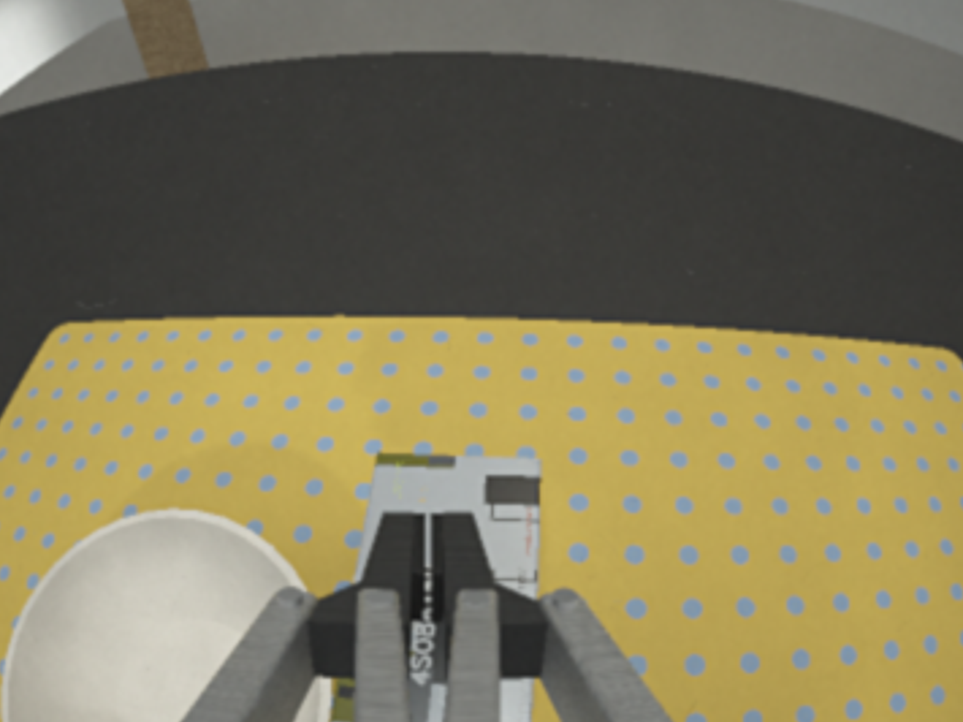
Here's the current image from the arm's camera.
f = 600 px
Prompt: Gripper-to-bowl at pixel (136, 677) alignment offset, please.
Response: 10.5 cm left and 7.5 cm down

Prompt: Gripper-to-spot at pixel (459, 145) alignment offset, please.
Response: 2.1 cm right and 13.7 cm up

Prompt: Gripper-to-spot at pixel (674, 579) alignment offset, please.
Response: 8.5 cm right and 4.3 cm down

Prompt: how far ahead along the gripper direction is the bowl
Response: Roughly 2.6 cm

Prompt: How far in front of the end effector tip, along its axis, is the spot at pixel (674, 579)?
Response: Roughly 4.4 cm

Prompt: How much more must the gripper move forward for its fingers to be level with the spot at pixel (459, 145)?
Response: Roughly 28.8 cm

